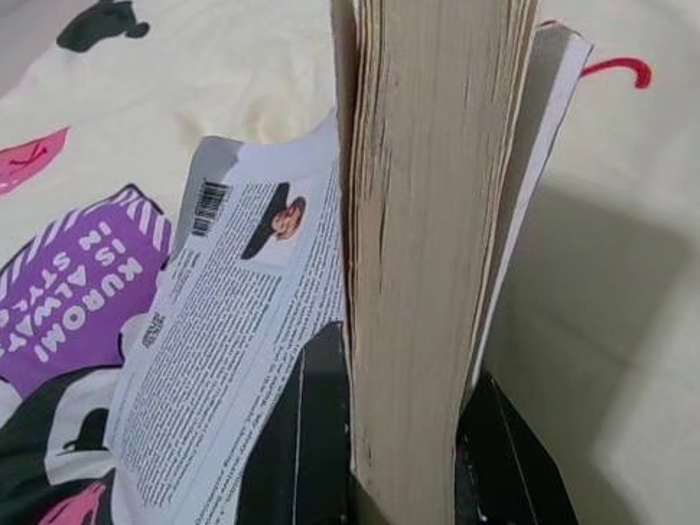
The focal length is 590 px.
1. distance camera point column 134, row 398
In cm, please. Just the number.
19.5
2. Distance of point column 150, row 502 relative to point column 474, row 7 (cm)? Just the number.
13.4
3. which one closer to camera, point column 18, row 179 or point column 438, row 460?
point column 438, row 460
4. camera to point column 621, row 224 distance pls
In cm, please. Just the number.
15.1
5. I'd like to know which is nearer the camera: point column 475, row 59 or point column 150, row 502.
point column 475, row 59
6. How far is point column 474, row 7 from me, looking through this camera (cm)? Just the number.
8.2
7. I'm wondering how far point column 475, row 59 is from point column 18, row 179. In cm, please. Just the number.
42.9
